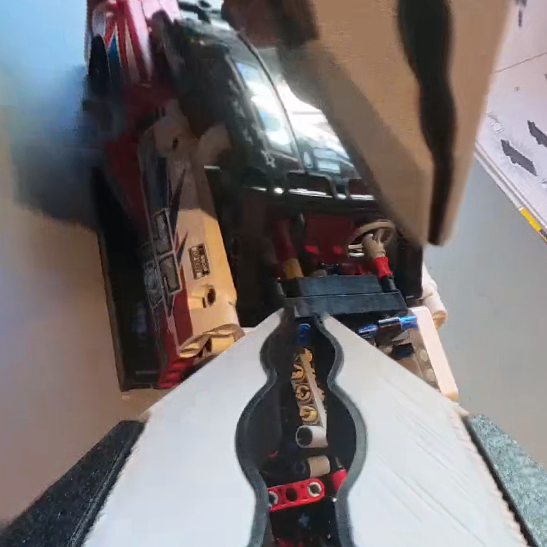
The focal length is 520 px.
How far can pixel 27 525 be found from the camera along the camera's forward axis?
0.236 ft

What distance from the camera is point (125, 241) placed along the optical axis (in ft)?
0.717

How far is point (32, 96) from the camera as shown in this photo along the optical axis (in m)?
0.257

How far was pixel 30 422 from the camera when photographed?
0.174m

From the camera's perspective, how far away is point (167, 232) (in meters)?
0.191
